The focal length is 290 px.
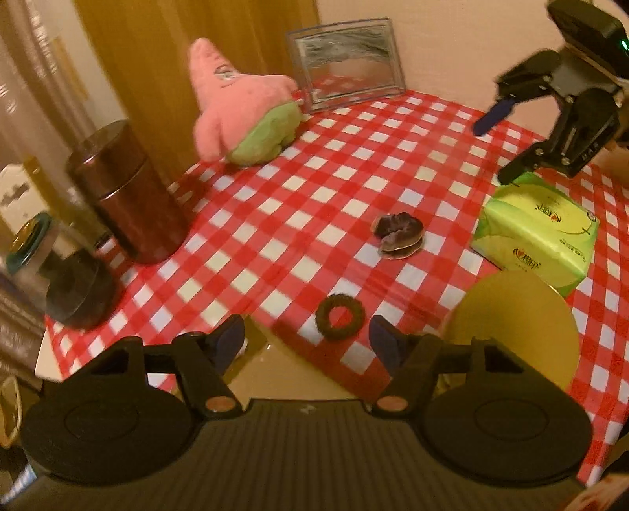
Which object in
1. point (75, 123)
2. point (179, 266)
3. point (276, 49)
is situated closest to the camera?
point (179, 266)

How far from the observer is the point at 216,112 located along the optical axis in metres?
0.39

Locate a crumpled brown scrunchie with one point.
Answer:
(399, 236)

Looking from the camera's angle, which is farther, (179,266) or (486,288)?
(179,266)

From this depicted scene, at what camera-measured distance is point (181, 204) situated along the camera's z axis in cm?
46.0

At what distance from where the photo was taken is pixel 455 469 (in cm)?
3.6

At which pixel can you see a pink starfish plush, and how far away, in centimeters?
(244, 114), 39.7 centimeters

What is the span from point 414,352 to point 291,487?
6.7cm

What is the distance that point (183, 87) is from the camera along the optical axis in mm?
427

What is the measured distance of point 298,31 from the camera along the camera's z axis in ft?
1.45

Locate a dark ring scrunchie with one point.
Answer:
(340,318)

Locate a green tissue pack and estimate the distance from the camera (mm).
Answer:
[535, 236], 215 mm

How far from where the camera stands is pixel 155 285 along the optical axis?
367 mm

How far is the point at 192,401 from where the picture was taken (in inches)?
2.39

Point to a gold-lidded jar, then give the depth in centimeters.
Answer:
[515,326], 13.1 centimeters

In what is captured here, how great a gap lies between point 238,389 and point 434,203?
326mm

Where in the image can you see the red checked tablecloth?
[315, 177]

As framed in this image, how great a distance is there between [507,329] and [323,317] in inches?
7.58

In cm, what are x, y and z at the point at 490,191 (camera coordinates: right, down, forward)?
(26.1, -8.1, 35.4)

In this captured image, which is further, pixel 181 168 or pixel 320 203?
pixel 181 168

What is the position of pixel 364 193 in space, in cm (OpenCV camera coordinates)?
(7.8, -7.6, 39.4)

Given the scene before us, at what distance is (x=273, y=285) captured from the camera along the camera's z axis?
0.34 m

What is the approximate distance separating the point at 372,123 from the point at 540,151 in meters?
0.36
